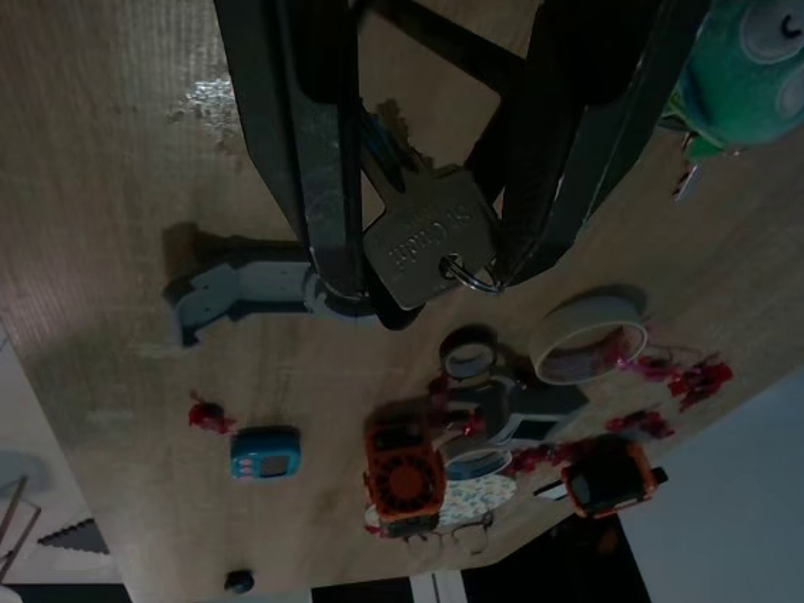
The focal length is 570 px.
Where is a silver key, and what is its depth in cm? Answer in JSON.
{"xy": [442, 220], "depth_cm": 9.7}
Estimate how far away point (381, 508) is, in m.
0.443
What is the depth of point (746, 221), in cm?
34.8
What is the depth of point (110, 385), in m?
0.367
